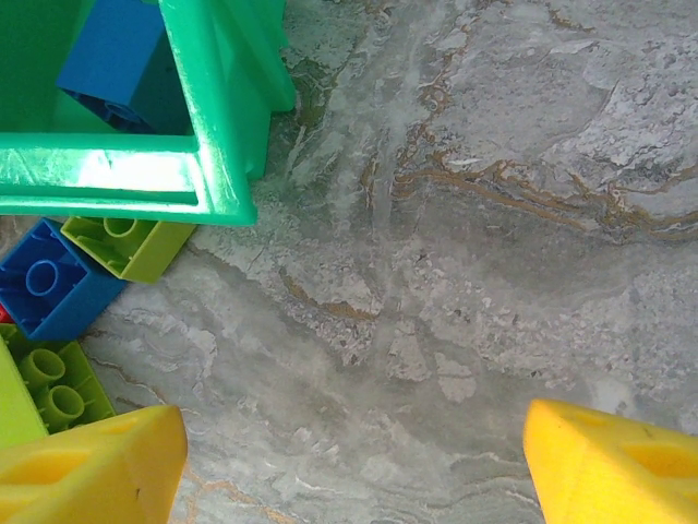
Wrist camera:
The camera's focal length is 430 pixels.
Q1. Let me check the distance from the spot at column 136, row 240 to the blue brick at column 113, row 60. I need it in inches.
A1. 2.5 in

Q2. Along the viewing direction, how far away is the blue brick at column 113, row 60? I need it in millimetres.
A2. The depth is 145 mm.

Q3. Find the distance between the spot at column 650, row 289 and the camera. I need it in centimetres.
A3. 13.5 cm from the camera.

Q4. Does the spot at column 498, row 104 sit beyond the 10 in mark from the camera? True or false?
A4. False

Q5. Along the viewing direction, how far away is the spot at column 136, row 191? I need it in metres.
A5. Depth: 0.134 m.

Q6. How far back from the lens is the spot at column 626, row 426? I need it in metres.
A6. Close to 0.076 m.

